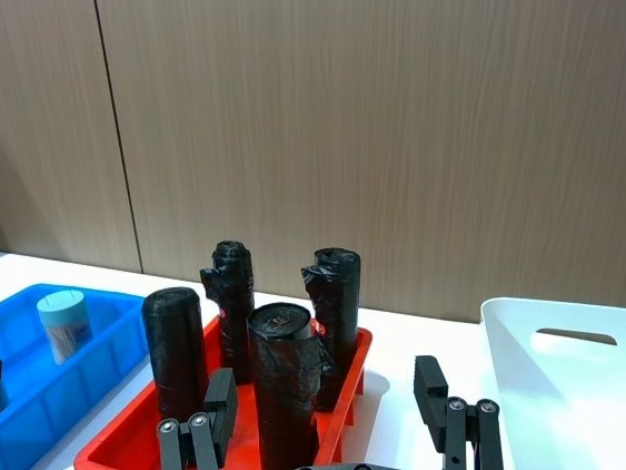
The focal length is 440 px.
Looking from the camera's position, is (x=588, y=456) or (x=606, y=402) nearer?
(x=588, y=456)

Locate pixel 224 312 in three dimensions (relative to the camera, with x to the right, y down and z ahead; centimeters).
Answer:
(-9.3, 8.1, 46.0)

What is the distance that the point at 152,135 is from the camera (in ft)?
2.184

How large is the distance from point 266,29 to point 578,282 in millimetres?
509

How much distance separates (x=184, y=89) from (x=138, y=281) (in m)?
0.332

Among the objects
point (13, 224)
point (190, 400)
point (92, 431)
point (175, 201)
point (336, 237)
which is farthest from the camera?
point (13, 224)

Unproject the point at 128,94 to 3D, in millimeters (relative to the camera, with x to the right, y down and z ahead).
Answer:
(-276, -210, 654)

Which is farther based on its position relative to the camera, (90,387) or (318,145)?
(318,145)

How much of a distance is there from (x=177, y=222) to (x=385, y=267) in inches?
13.34

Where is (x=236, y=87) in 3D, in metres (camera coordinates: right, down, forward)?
(-0.105, -0.201, 0.598)

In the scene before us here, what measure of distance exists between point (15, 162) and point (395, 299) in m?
0.695

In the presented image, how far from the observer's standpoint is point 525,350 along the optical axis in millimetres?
445

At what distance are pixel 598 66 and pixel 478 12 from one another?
13.9cm

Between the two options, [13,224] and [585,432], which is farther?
[13,224]

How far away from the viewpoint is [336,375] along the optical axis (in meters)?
0.437

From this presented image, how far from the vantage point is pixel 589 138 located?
1.601 feet

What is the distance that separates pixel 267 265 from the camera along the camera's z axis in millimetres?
683

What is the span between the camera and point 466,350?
553 mm

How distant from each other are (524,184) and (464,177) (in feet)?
0.230

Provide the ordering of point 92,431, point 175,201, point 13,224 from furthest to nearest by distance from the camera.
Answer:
1. point 13,224
2. point 175,201
3. point 92,431

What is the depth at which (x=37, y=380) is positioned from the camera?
19.87 inches

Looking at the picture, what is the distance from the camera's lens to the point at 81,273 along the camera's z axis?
0.776m

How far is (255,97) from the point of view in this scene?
23.40 inches
